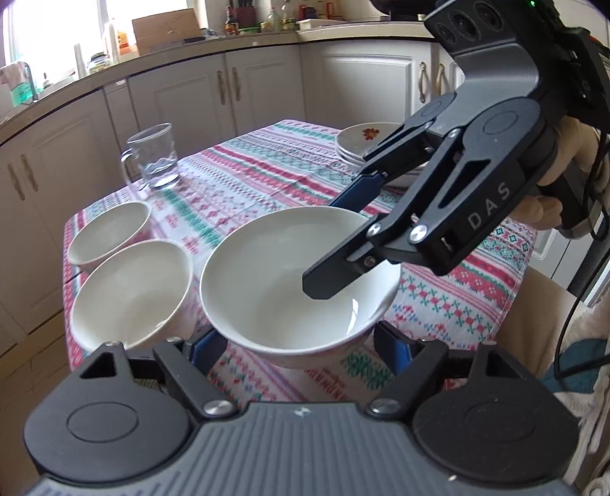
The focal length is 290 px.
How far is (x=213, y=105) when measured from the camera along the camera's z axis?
937mm

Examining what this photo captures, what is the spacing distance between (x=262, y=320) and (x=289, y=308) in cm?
2.0

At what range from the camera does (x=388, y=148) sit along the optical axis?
0.17 meters

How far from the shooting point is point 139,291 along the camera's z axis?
0.22 meters

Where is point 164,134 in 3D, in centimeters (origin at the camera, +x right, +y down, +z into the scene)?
(-21.4, -19.1, 37.4)

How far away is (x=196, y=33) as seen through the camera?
40.67 inches

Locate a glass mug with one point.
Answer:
(154, 157)

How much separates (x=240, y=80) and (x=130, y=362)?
114.6 cm

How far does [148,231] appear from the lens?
254 millimetres

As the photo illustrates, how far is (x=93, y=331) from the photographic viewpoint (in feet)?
0.54

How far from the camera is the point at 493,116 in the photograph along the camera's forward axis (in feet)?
0.28

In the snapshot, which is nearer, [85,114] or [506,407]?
[506,407]

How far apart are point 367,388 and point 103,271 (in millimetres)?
226

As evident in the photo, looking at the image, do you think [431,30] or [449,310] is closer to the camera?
[431,30]

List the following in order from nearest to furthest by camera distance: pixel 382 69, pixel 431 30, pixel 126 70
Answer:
pixel 431 30, pixel 126 70, pixel 382 69

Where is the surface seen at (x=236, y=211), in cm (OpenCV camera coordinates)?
(-7.9, -5.5, 33.6)

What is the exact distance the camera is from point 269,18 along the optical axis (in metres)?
1.05

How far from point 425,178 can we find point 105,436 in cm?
12.5
